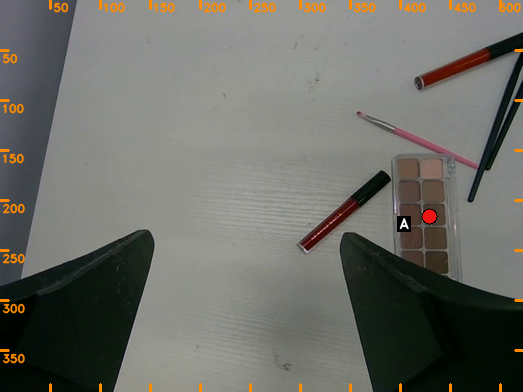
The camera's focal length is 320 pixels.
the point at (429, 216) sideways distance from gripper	16 cm to the right.
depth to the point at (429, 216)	28 cm.
